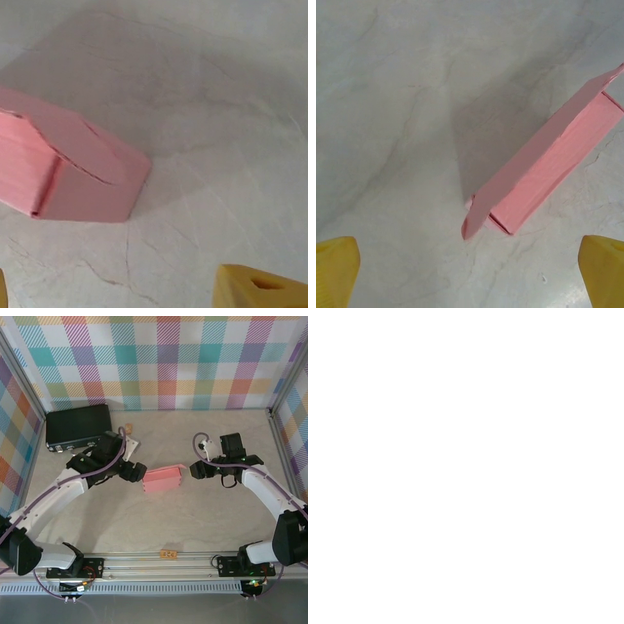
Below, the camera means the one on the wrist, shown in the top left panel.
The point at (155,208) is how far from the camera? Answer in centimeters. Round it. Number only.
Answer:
24
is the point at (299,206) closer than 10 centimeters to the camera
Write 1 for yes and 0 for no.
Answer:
0
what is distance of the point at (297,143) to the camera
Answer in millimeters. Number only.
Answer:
233
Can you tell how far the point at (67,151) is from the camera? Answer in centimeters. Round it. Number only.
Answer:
12
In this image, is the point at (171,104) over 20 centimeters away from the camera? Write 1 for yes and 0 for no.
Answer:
1
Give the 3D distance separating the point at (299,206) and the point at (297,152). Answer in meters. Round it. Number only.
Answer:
0.03
